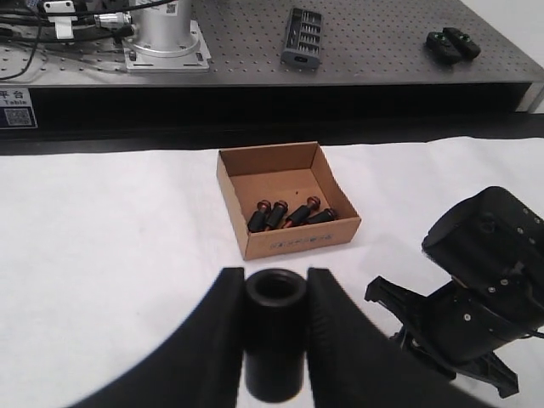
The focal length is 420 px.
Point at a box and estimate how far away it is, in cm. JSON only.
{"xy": [297, 241], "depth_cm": 51.6}
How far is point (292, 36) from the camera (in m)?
0.795
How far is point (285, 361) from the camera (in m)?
0.109
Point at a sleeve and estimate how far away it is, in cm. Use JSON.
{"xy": [275, 340], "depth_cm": 10.5}
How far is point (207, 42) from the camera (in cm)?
76.1
